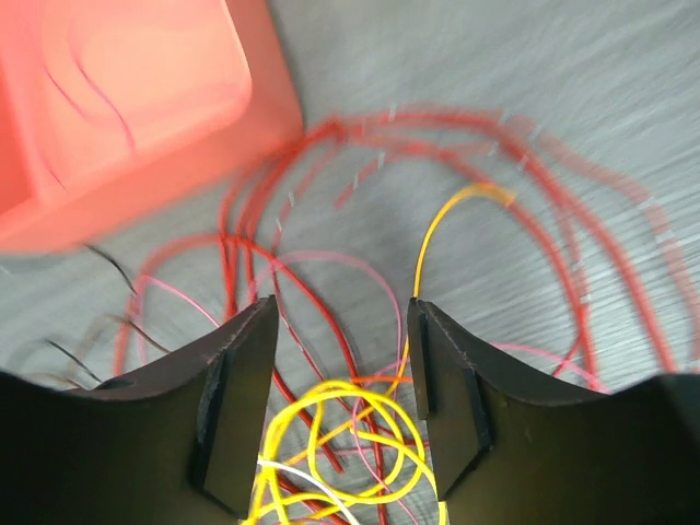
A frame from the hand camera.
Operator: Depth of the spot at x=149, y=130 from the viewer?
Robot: Around 0.251 metres.
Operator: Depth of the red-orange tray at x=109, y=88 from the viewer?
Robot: Around 0.259 metres.
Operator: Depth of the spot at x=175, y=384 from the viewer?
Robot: Around 0.073 metres.
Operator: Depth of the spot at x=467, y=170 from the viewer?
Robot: Around 0.200 metres.
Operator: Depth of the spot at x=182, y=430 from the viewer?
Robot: Around 0.069 metres.
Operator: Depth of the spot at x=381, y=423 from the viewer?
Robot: Around 0.208 metres.
